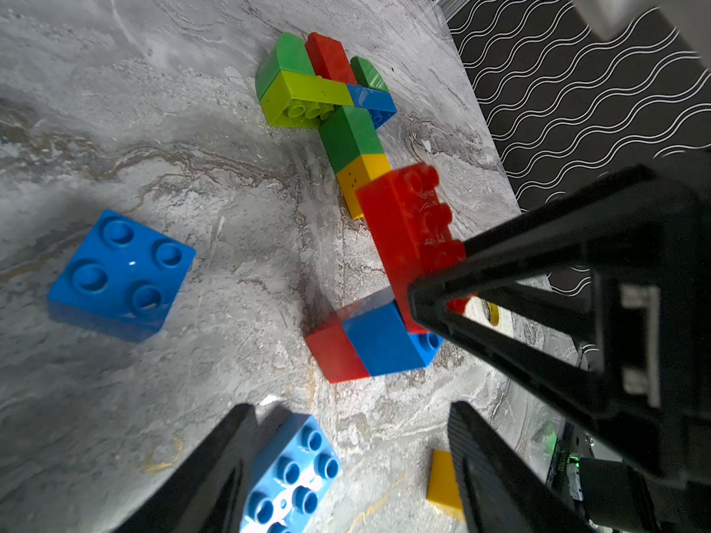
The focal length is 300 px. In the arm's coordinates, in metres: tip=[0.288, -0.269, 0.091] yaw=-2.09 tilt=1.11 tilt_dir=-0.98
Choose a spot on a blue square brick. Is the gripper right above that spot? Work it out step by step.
Blue square brick: pixel (120, 272)
Going straight down, the gripper lands at: (247, 418)
Offset right in the picture ≈ -0.069 m
Offset up in the picture ≈ 0.042 m
Picture right, in the arm's axes = (cos(yaw), sin(yaw)) = (cos(-2.09), sin(-2.09)) = (-0.496, -0.868)
Picture up, in the arm's axes = (-sin(yaw), cos(yaw)) = (0.868, -0.496)
Move = offset right × picture right + offset up × picture up = -0.069 × (-0.496, -0.868) + 0.042 × (0.868, -0.496) = (0.071, 0.039) m
New position = tip + move = (0.288, -0.269) + (0.071, 0.039) = (0.359, -0.230) m
Distance to move = √(0.071² + 0.039²) = 0.081 m
Lined up (within 0.02 m)? 0.081 ≥ 0.02, so no
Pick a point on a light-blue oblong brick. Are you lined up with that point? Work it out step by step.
Light-blue oblong brick: pixel (291, 471)
Going straight down, the gripper lands at: (247, 418)
Offset right in the picture ≈ 0.016 m
Offset up in the picture ≈ -0.021 m
Picture right, in the arm's axes = (cos(yaw), sin(yaw)) = (cos(-2.09), sin(-2.09)) = (-0.496, -0.868)
Picture up, in the arm's axes = (-sin(yaw), cos(yaw)) = (0.868, -0.496)
Move = offset right × picture right + offset up × picture up = 0.016 × (-0.496, -0.868) + (-0.021) × (0.868, -0.496) = (-0.026, -0.003) m
New position = tip + move = (0.288, -0.269) + (-0.026, -0.003) = (0.262, -0.272) m
Distance to move = √((-0.026)² + (-0.003)²) = 0.026 m
Lined up (within 0.02 m)? 0.026 ≥ 0.02, so no
